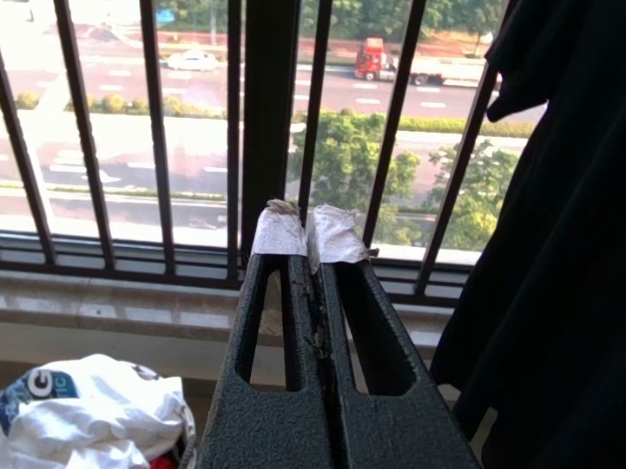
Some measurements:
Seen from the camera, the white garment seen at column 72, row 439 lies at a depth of 78.8 cm.
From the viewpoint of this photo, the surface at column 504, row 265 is 62.1 cm away.
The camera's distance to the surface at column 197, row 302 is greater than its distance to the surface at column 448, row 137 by 20.5 cm.
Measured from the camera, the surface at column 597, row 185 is 45.2 cm away.
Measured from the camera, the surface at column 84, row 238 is 118.9 cm away.
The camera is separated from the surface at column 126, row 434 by 84.6 cm.
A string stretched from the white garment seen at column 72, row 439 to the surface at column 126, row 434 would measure 8.5 cm.
